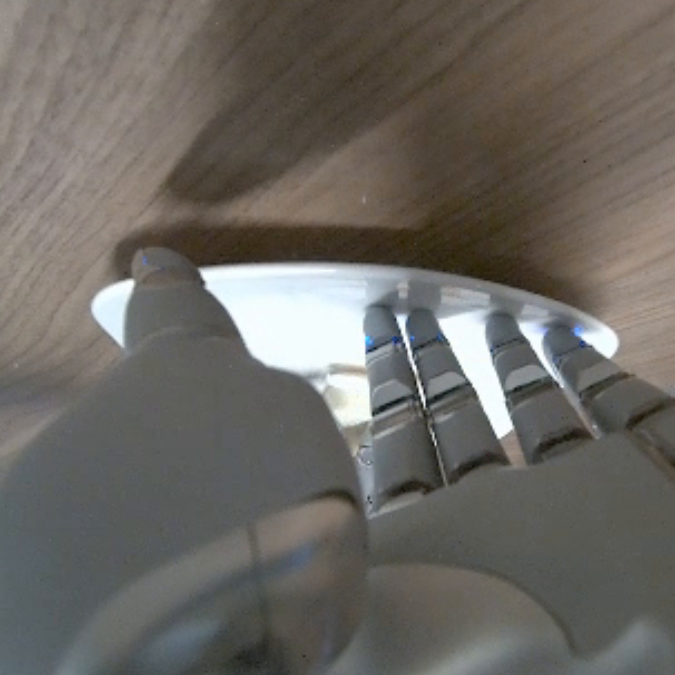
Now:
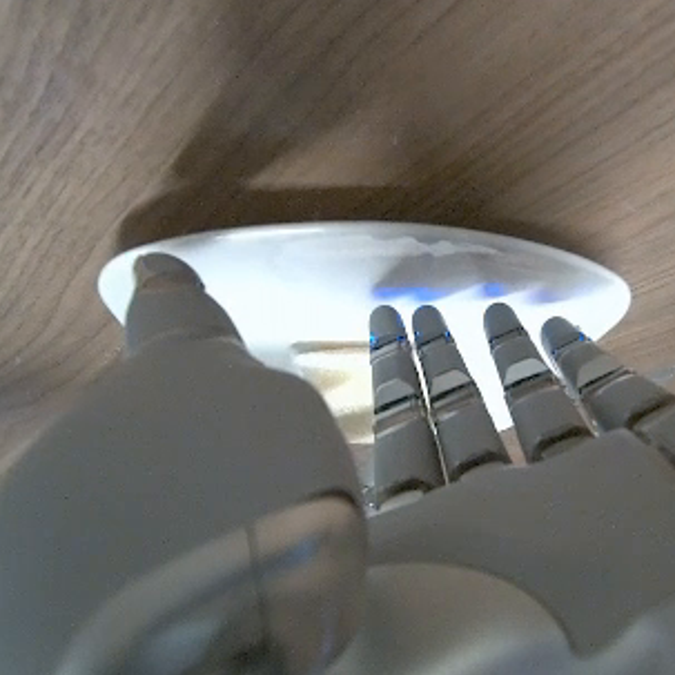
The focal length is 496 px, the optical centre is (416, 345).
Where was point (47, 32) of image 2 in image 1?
[26, 105]
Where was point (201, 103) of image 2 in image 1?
[176, 165]
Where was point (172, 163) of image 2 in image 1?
[153, 211]
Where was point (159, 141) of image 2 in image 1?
[138, 194]
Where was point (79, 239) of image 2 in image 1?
[67, 270]
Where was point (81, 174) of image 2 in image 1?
[66, 219]
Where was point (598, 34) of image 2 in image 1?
[554, 120]
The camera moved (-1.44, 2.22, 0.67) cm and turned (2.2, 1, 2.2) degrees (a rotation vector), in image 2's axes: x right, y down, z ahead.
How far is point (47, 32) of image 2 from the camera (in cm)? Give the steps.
Match in image 1: (26, 105)
Lens distortion: small, but non-square pixels can throw off triangulation
Depth by eye: about 12.0 cm
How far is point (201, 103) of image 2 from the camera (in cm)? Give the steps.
Match in image 1: (176, 165)
Lens distortion: small, but non-square pixels can throw off triangulation
Depth by eye: about 13.8 cm
